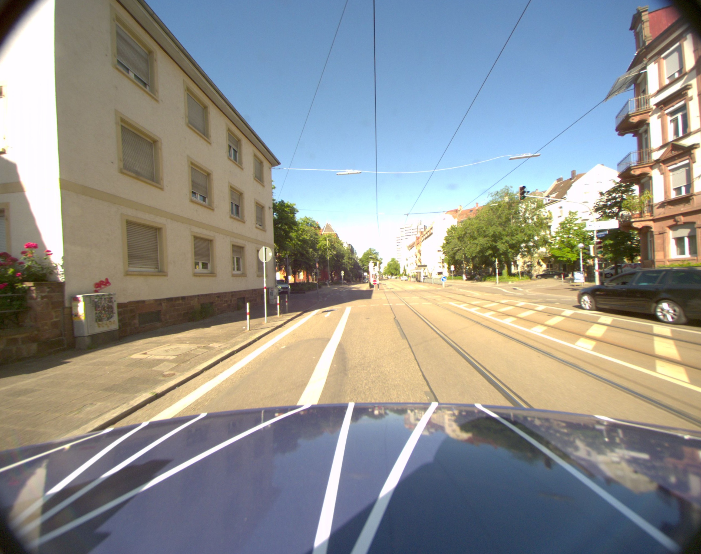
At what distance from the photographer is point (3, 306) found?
5147mm

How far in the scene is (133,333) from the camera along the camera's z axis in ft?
24.1

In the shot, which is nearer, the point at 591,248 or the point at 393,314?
the point at 393,314

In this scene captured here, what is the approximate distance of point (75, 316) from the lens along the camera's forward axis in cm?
580

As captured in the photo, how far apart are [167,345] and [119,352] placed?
3.15ft

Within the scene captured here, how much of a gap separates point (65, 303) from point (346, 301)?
47.2 feet

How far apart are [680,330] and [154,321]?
15316 mm

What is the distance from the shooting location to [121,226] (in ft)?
23.4

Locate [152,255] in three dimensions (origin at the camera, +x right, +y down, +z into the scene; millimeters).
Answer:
(-6716, -823, 8295)

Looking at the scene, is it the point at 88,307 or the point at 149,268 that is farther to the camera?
the point at 149,268

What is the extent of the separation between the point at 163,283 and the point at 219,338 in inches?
124

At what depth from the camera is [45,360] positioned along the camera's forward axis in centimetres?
540

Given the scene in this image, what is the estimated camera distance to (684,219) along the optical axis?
14.8 metres

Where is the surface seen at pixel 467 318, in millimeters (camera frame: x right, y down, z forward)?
(4500, 1517, 9580)

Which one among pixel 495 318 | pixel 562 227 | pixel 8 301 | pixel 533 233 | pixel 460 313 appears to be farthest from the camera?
pixel 562 227

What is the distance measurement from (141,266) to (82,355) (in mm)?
3096

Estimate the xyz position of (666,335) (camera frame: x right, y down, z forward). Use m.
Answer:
(7.66, 1.36, 6.00)

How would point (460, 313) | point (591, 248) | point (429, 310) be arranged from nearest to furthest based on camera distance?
1. point (460, 313)
2. point (429, 310)
3. point (591, 248)

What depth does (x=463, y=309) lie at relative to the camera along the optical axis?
12.3 metres

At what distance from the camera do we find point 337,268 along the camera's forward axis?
208 ft

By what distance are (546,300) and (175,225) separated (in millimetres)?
19277

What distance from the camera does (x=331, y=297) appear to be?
74.2 feet

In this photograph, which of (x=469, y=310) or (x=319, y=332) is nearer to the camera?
(x=319, y=332)
